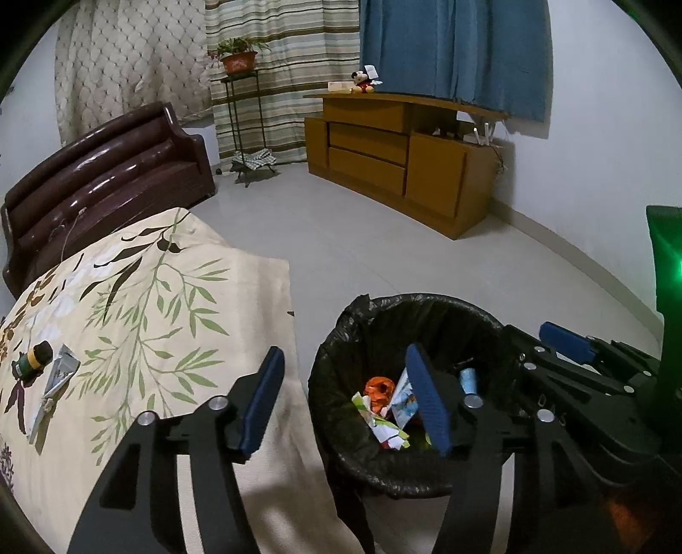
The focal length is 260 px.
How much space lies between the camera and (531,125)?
3.230 ft

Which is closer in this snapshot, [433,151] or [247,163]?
[433,151]

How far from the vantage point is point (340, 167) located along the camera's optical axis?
1671 mm

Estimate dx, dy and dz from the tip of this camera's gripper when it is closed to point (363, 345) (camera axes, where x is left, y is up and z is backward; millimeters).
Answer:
(-23, -38, -189)

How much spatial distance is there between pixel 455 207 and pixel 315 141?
1160 millimetres

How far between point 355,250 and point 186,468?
1.171m

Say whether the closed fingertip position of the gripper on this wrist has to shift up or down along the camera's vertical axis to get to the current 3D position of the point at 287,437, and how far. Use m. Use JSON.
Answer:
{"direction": "down", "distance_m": 0.051}

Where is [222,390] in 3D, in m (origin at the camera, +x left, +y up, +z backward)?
(0.072, -0.061, -0.132)

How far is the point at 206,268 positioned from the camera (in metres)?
0.213

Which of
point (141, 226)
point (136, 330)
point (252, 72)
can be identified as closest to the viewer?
point (136, 330)

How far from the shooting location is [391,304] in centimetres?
32.8

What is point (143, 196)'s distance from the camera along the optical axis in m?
1.312

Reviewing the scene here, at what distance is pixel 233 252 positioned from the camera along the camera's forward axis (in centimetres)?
23.3

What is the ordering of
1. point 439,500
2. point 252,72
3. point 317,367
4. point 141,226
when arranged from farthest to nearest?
point 252,72 → point 439,500 → point 141,226 → point 317,367

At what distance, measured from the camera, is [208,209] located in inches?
65.40

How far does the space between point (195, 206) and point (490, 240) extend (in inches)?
81.29

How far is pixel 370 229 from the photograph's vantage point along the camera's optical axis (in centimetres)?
135.2

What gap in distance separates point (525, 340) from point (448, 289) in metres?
0.938

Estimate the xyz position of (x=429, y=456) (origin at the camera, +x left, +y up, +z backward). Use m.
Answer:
(-0.095, -0.191, -0.238)

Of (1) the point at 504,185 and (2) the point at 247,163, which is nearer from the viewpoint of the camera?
(1) the point at 504,185

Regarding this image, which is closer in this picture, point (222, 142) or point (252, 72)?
point (252, 72)

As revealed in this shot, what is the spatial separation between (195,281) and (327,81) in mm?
2290

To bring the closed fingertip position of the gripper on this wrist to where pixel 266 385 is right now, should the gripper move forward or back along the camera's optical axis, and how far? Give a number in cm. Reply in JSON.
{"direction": "back", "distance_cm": 4.0}

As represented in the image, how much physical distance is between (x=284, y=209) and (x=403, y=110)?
92.4 centimetres

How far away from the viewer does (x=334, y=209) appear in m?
1.535

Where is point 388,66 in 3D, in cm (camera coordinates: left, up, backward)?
(-31.0, 159.3, -137.4)

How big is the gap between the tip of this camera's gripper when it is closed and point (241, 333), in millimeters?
78
